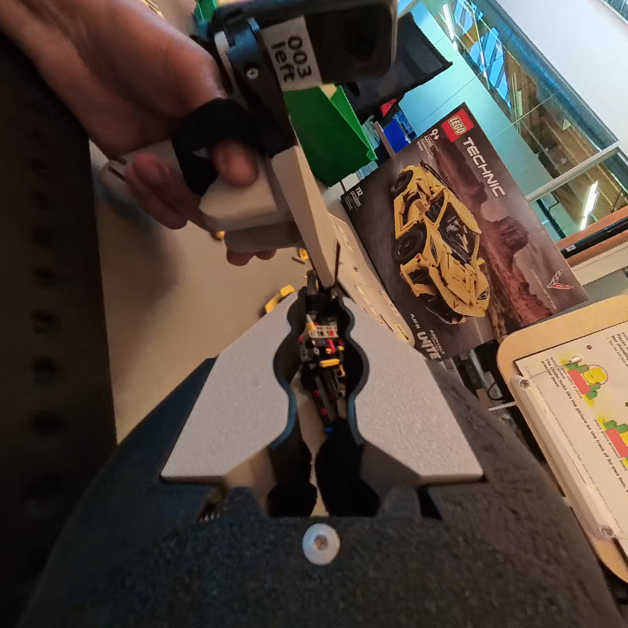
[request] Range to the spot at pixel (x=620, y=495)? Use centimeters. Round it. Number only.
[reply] 37
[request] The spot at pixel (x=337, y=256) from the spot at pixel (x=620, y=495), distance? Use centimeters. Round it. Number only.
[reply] 51
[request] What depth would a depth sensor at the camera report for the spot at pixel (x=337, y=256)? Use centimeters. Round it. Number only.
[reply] 15
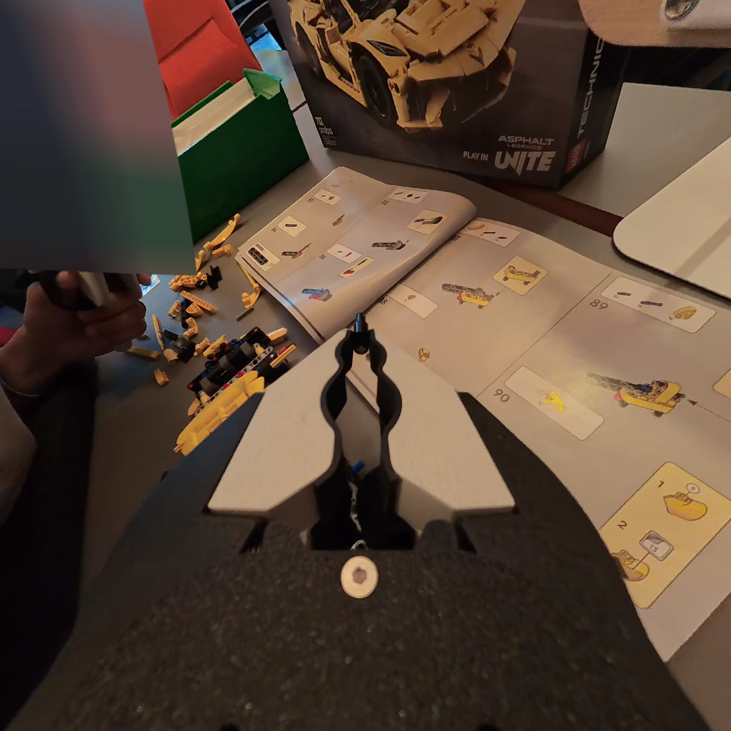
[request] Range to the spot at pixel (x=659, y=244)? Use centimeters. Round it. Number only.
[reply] 21
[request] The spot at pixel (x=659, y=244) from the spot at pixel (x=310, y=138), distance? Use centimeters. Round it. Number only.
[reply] 55
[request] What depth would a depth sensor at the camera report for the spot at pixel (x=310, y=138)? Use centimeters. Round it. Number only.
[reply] 54
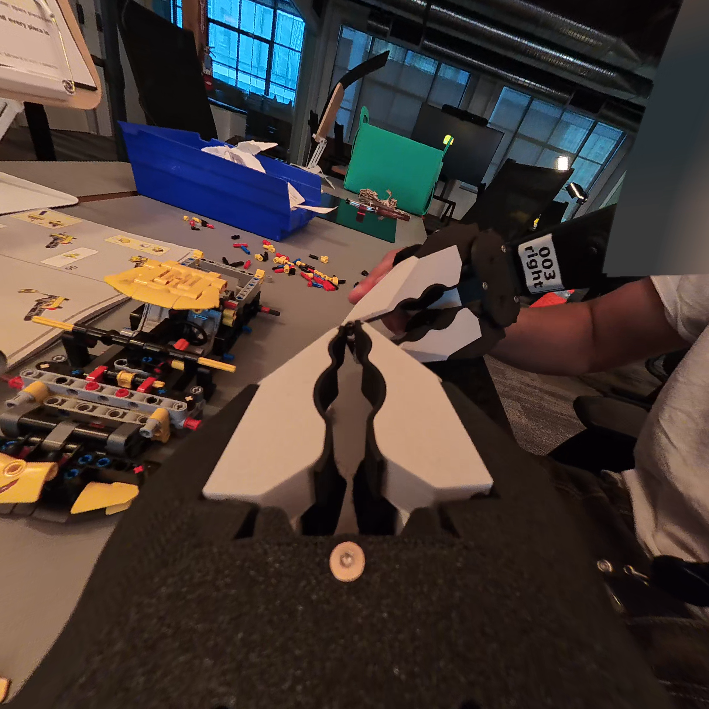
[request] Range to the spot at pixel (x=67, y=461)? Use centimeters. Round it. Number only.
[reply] 14
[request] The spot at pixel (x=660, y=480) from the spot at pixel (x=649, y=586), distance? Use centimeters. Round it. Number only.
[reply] 10
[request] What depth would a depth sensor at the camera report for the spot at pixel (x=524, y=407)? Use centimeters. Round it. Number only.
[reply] 164
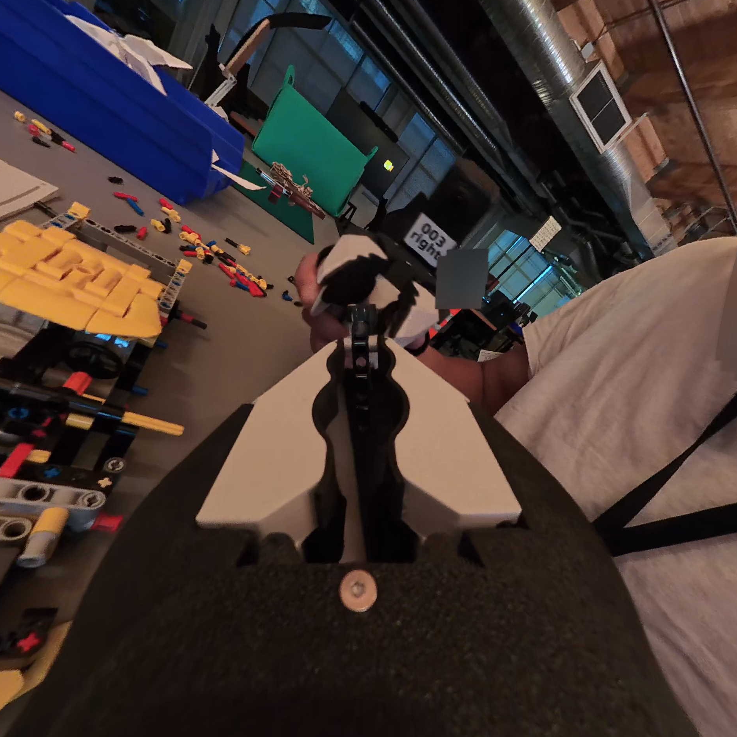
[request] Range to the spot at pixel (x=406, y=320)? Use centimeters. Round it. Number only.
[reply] 17
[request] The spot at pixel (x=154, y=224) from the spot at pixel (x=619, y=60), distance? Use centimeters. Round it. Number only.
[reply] 518
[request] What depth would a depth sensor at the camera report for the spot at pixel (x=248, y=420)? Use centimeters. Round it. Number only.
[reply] 9
